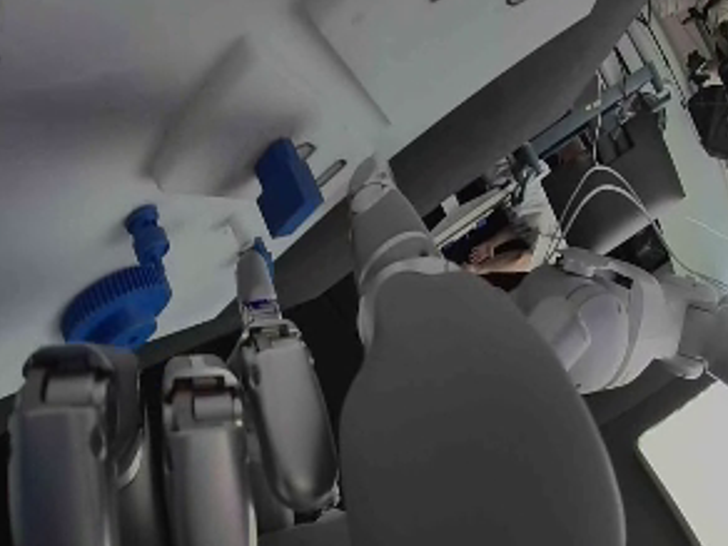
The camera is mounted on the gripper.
Q: open gripper how much for the small blue block? Report lengths in mm. Digits only.
A: 21
Q: How far does the small blue block sit from the blue gear? Report lengths in mm. Digits only.
A: 87
